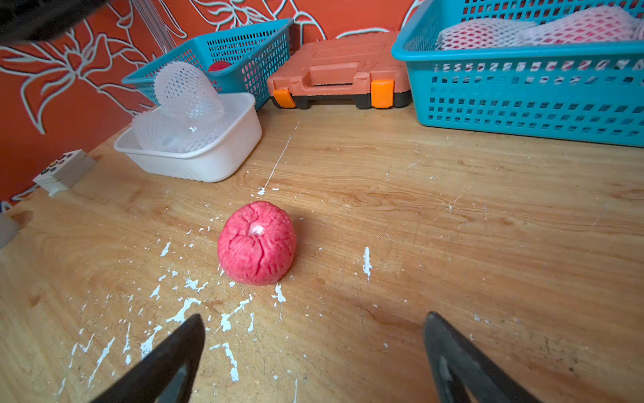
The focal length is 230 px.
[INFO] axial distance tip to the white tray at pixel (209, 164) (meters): 0.247
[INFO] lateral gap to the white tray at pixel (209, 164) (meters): left by 0.156
